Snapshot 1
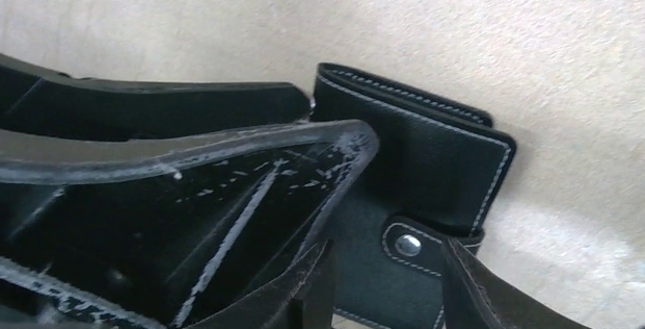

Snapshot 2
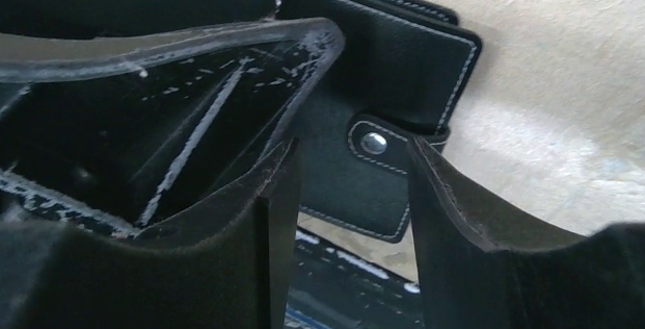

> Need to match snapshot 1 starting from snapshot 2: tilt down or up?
up
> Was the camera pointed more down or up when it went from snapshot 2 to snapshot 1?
up
